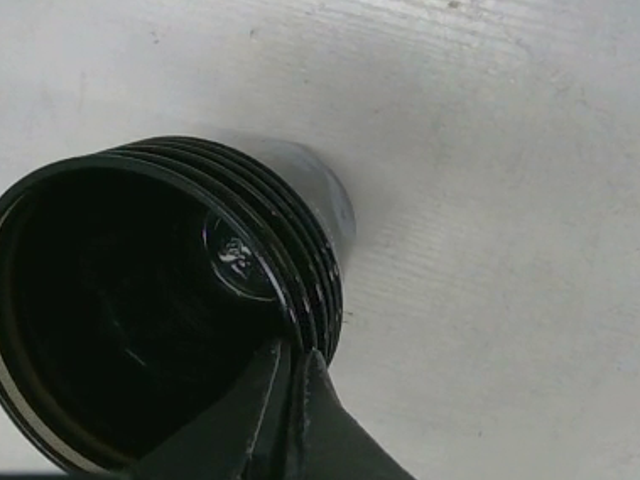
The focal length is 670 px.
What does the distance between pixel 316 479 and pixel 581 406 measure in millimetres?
248

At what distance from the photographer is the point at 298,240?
17.0 centimetres

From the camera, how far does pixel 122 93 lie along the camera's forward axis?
27.1cm

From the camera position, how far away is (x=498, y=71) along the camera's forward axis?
254 mm

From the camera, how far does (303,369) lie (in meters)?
0.126

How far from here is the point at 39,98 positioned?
274 mm

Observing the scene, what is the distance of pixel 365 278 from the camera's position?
11.12 inches

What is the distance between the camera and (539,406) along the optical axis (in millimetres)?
291

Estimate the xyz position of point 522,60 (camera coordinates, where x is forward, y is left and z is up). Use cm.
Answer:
(25.2, -7.6, 6.7)

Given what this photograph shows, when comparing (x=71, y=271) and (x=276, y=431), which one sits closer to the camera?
(x=276, y=431)

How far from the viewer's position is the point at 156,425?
18.5cm

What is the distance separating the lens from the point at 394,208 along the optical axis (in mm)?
273

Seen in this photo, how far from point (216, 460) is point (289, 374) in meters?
0.042

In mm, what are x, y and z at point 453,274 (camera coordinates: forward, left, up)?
(278, -56, -15)

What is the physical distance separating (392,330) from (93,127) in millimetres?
152

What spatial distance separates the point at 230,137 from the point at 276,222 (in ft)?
0.371

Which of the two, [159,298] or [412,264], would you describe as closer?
[159,298]

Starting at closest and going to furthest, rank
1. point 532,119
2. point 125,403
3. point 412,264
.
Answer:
point 125,403
point 532,119
point 412,264

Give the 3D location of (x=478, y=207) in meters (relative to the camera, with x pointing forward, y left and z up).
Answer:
(0.269, -0.064, 0.013)

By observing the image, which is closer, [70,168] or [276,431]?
[276,431]

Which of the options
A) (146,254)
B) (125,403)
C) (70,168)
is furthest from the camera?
(146,254)

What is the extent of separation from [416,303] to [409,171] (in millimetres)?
57
